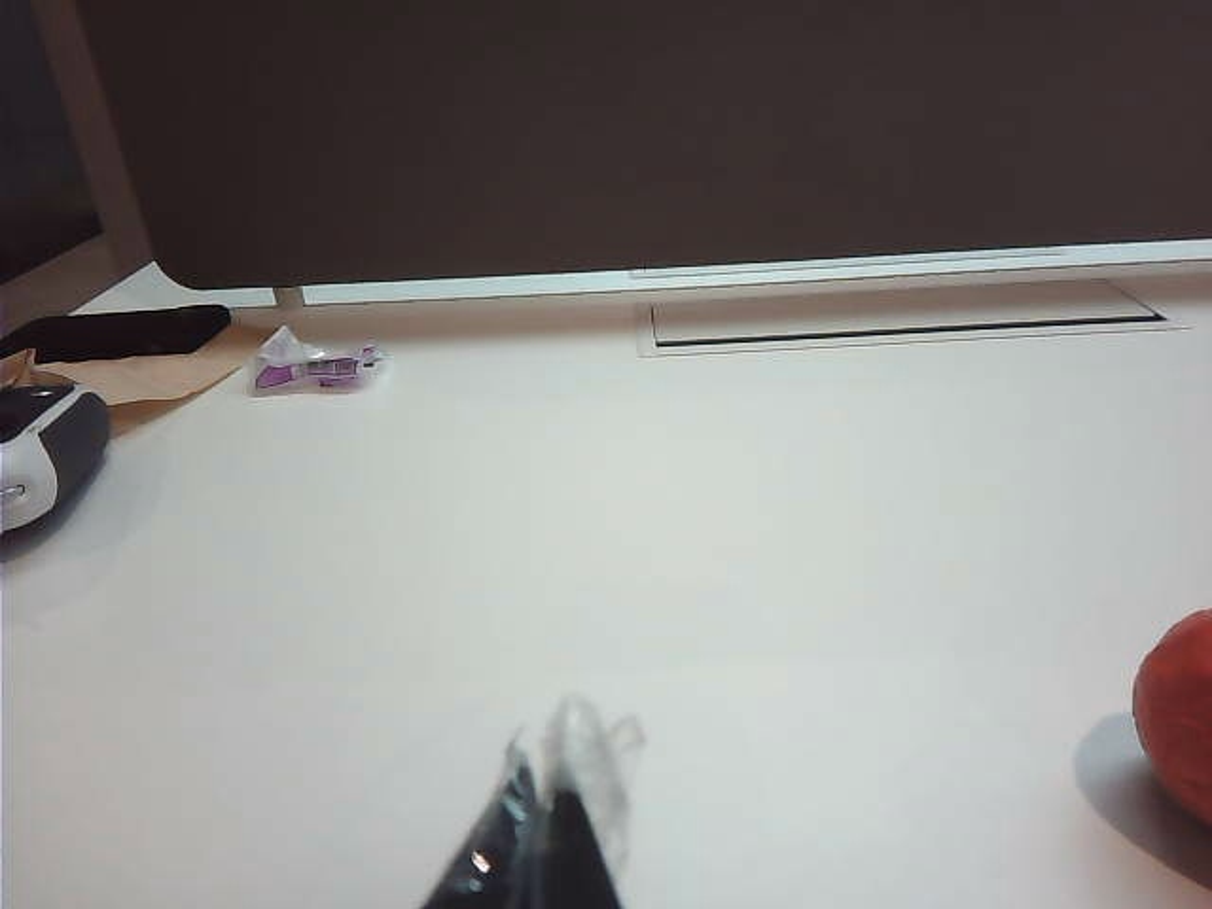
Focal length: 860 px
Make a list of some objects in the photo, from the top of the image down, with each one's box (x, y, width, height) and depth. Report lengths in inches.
1. dark brown panel: [80, 0, 1132, 286]; 26.7 in
2. brown paper: [38, 324, 231, 83]; 24.3 in
3. black and white device: [0, 384, 110, 148]; 17.6 in

